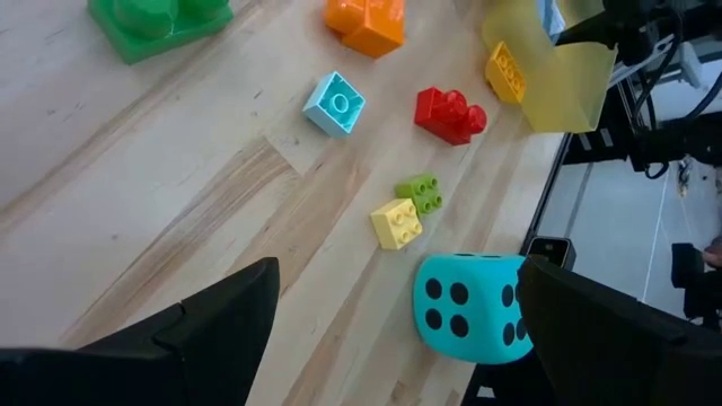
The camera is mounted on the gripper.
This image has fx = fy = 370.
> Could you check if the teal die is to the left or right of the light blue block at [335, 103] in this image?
right
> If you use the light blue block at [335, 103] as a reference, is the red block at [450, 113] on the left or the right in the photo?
right
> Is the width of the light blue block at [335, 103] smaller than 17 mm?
nope
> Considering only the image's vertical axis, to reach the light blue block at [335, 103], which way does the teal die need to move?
up
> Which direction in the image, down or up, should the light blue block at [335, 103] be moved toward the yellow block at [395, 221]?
down
